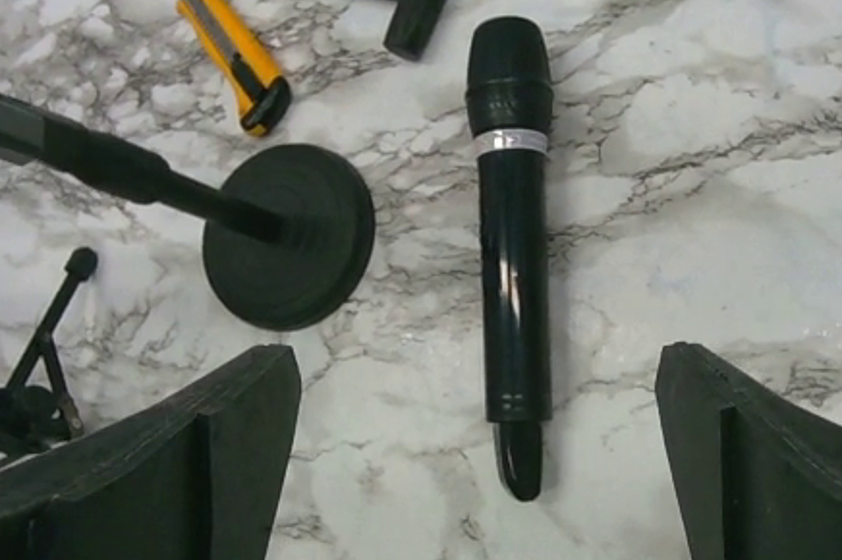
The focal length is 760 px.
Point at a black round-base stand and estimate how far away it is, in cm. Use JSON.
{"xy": [280, 288], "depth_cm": 42.2}
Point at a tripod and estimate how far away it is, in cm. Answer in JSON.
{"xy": [20, 420], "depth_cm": 40.7}
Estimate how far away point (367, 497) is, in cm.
39.5
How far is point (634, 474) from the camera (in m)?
0.353
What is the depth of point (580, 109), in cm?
40.0
